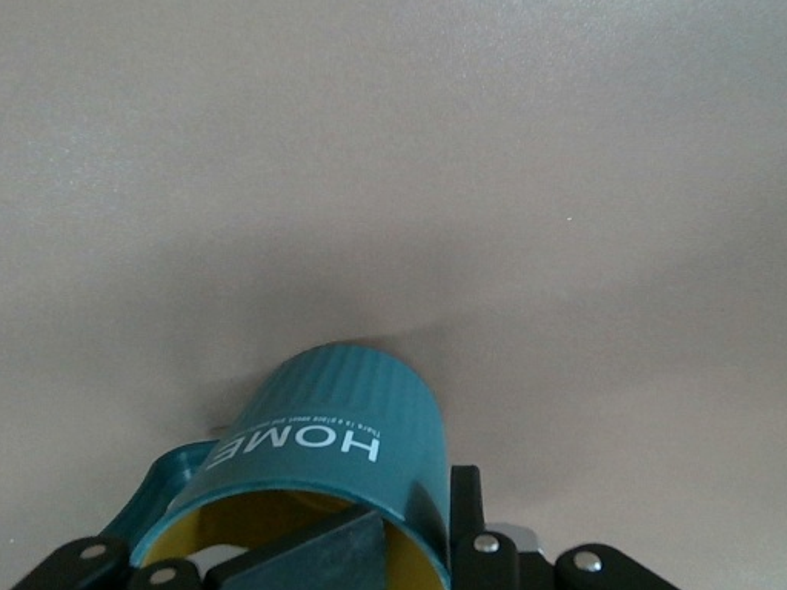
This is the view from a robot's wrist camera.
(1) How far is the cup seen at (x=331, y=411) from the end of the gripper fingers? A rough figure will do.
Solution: Looks like 3 cm.
